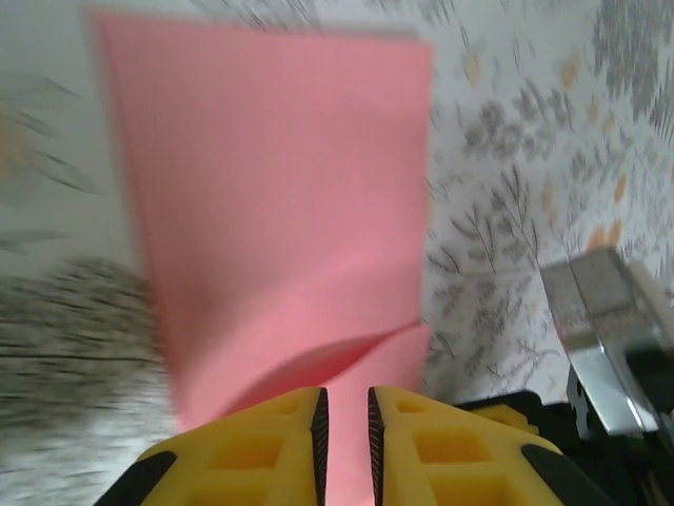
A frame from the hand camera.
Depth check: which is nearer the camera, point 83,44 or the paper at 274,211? point 83,44
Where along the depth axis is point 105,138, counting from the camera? 3.2 in
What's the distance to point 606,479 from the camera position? 5.0 in
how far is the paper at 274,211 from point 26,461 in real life 3.0 in
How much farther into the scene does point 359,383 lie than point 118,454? 2.0 in
